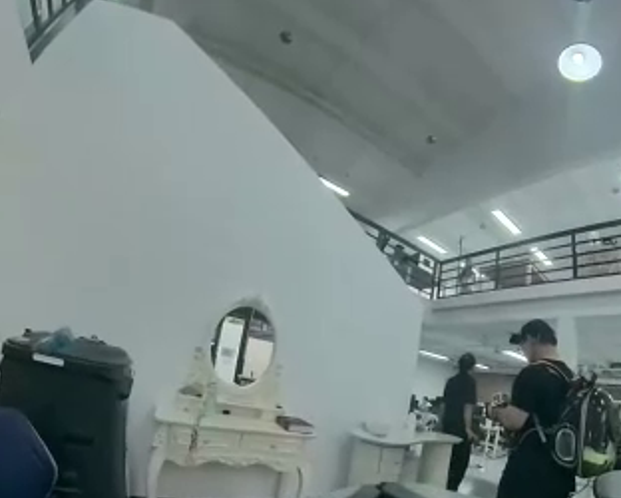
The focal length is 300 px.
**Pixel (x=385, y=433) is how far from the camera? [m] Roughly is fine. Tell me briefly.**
Approximately 2.0m.

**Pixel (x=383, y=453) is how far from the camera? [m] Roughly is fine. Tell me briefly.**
Approximately 1.7m.

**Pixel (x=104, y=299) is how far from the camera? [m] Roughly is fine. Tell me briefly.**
Approximately 1.8m.

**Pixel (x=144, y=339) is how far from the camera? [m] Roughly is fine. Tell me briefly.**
Approximately 1.8m.

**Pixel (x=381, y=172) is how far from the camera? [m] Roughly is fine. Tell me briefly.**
Approximately 6.5m.

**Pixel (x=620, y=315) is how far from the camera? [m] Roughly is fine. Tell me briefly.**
Approximately 2.3m.

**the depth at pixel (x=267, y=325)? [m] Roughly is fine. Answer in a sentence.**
The camera is 2.2m from pixel (x=267, y=325).

